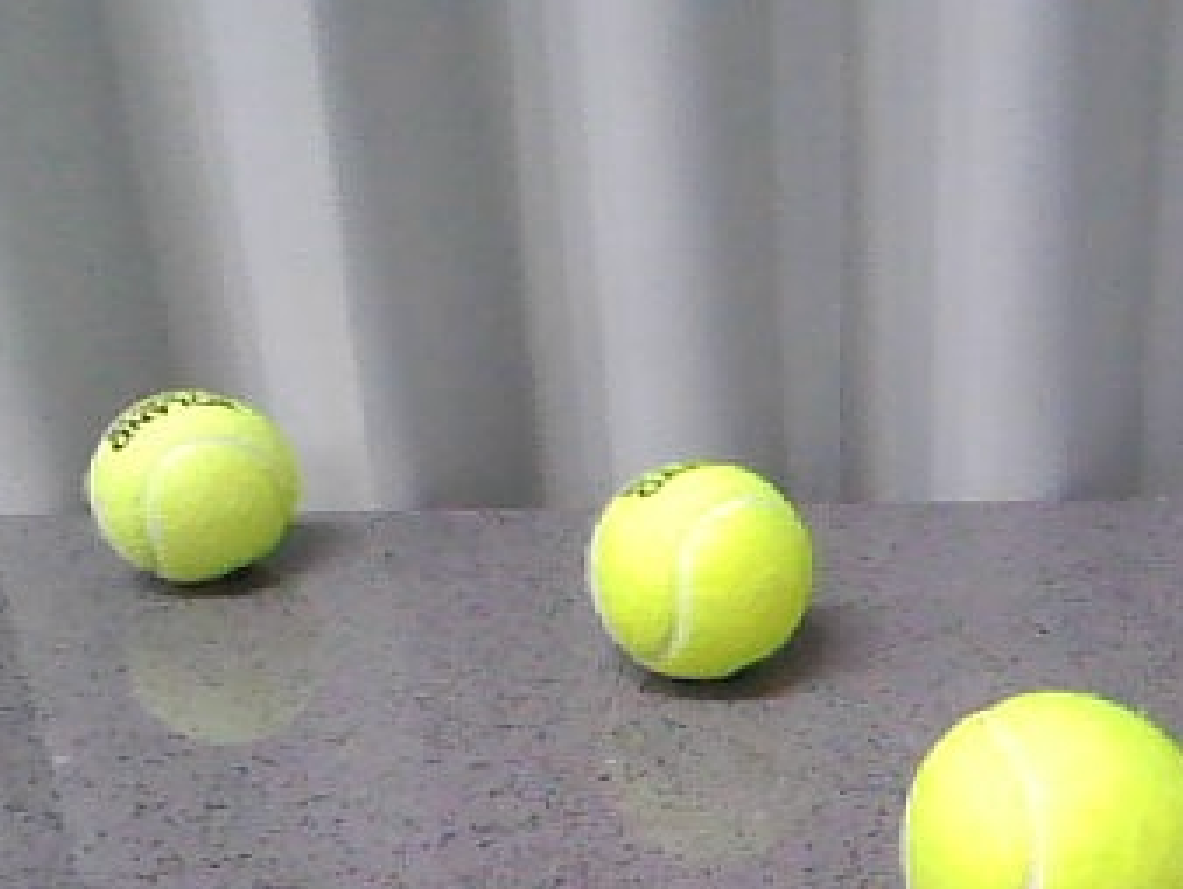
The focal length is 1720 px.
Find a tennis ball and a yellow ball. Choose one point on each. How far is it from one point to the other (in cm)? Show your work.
Tennis ball: at (1062, 834), depth ≈ 35.1 cm
Yellow ball: at (698, 561), depth ≈ 50.1 cm
Gap across the image ≈ 9.9 cm
Depth gap = 50.1 - 35.1 = 15.0 cm
Straight-line distance = sqrt(gap across the image^2 + depth gap^2) = sqrt(9.9^2 + 15.0^2) = 18.0 cm
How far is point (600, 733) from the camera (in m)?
0.509
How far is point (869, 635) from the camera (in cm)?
56.8
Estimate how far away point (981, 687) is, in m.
0.529
